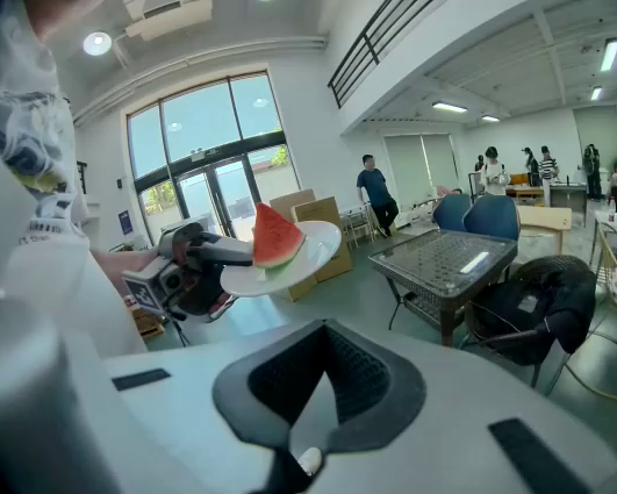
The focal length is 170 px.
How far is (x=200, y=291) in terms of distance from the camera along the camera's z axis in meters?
0.22

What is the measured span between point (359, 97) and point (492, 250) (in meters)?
3.31

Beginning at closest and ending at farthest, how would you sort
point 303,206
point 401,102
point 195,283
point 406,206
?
point 195,283
point 303,206
point 401,102
point 406,206

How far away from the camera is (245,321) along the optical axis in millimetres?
2095

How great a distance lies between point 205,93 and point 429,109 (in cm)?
555.4

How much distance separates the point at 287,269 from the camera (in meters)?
0.18

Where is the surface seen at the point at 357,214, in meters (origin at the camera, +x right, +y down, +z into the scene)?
(1.038, -0.697, 3.613)

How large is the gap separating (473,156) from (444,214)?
6.08 meters

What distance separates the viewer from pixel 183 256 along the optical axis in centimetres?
22.1

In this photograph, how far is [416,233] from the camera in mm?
3711

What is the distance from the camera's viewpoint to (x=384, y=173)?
4.12 m

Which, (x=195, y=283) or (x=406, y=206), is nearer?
(x=195, y=283)

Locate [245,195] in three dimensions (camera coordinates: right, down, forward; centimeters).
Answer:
(-142.9, -113.6, 381.0)

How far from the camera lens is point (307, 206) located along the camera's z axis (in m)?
2.32

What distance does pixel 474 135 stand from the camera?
12.800 ft

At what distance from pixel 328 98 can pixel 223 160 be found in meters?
2.89

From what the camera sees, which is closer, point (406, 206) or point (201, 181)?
point (201, 181)

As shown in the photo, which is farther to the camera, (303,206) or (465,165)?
(465,165)

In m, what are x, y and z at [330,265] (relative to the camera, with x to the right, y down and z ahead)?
(0.316, 0.271, 2.516)

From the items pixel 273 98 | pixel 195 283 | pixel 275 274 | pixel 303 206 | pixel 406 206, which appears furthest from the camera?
pixel 406 206

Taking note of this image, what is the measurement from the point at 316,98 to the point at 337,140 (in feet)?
3.85

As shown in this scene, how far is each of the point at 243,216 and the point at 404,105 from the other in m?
4.45

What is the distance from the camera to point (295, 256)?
0.627ft
